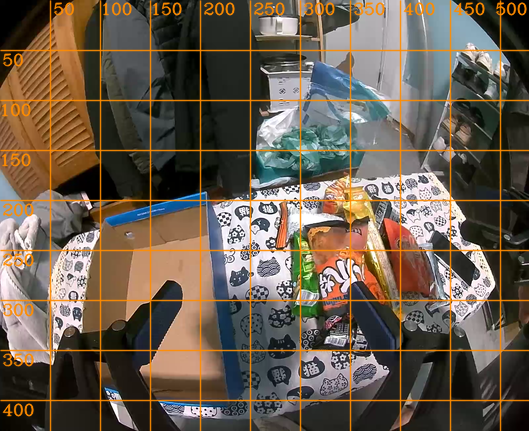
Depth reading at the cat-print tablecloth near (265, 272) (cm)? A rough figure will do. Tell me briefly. Looks like 33 cm.
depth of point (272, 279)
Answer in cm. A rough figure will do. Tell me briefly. Around 32 cm.
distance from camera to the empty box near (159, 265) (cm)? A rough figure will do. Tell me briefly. Estimated at 37 cm.
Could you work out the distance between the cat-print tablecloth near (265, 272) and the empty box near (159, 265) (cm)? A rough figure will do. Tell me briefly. The distance is about 22 cm.
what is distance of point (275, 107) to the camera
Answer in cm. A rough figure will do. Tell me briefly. 68 cm from the camera.
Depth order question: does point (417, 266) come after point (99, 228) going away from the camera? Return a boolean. False
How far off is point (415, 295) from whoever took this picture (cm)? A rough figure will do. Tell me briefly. Roughly 29 cm.
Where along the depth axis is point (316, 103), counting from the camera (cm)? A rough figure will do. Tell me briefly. 48 cm.
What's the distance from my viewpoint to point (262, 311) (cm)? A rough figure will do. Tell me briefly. Roughly 29 cm.
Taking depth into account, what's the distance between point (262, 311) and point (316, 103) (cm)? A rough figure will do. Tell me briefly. Straight line: 52 cm.
